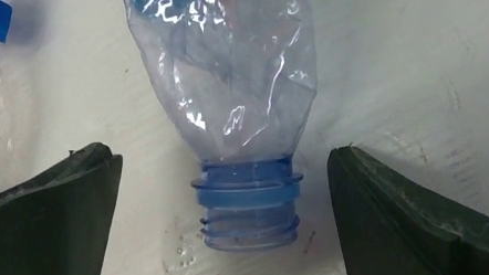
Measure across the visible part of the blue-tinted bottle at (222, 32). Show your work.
Physical span ≈ 4.9 cm
Edge pixels: (140, 52), (310, 11)
Apparent span = √((310 − 140)² + (52 − 11)²) = 175 px
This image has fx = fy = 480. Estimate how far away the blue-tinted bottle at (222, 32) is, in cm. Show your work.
Depth = focal length × physical span / apparent span = 480 × 4.9 / 175 = 13.4 cm
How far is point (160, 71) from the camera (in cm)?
13.5
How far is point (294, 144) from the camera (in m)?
0.140
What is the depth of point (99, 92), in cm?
19.7
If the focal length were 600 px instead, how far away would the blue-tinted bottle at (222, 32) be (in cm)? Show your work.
Depth = focal length × physical span / apparent span = 600 × 4.9 / 175 = 16.8 cm
